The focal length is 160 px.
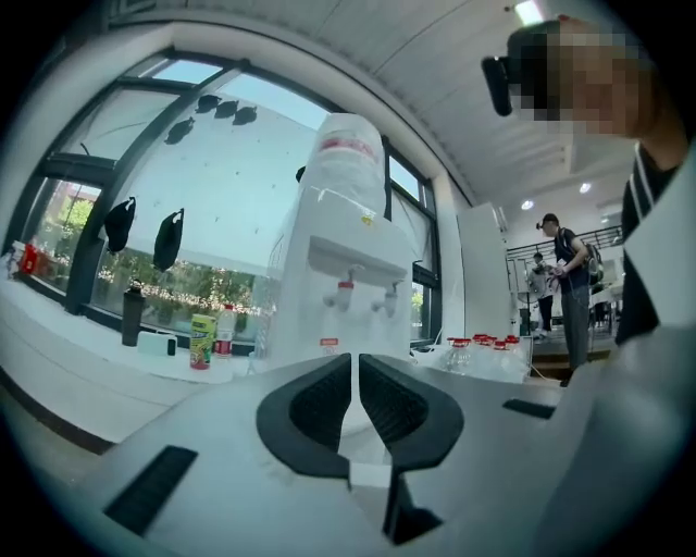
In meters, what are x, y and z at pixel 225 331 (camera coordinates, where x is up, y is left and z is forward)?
(-0.207, 0.464, 0.507)

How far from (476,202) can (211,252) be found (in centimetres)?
380.8

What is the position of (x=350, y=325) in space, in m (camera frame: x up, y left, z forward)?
(-0.095, 0.000, 0.302)

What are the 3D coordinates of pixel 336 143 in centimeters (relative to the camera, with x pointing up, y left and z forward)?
(38.2, 4.1, 39.6)

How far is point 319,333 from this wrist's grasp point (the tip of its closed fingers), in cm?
16.9

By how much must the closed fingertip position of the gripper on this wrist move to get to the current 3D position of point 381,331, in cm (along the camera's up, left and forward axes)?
(-6.7, -5.8, 23.2)

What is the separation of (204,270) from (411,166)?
241.4 cm

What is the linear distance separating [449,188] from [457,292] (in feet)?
4.40

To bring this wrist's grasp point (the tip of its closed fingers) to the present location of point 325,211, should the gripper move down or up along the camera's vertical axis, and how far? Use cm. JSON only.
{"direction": "up", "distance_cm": 16.1}

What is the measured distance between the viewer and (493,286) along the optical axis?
4.037 feet

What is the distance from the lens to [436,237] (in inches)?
71.65

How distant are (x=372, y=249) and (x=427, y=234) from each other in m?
1.75

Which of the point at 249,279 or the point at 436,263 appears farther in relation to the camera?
the point at 436,263

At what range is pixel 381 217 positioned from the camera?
34.4 centimetres

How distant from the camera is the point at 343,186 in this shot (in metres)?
0.37

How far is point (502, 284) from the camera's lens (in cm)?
115.9

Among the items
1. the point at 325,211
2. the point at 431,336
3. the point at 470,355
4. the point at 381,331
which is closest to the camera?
the point at 325,211

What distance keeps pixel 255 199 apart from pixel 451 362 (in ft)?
4.85

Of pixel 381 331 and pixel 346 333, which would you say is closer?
pixel 346 333

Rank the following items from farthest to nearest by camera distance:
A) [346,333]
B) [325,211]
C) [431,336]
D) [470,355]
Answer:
[431,336] → [470,355] → [346,333] → [325,211]

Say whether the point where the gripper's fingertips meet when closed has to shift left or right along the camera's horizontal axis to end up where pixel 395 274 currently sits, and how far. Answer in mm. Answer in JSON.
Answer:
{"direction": "right", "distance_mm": 92}

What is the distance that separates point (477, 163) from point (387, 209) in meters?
2.07

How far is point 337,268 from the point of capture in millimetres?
291

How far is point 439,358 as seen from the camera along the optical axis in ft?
3.08

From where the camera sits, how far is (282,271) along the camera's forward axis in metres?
0.22

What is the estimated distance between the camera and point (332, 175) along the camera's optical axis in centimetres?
37.2

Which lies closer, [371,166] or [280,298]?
[280,298]
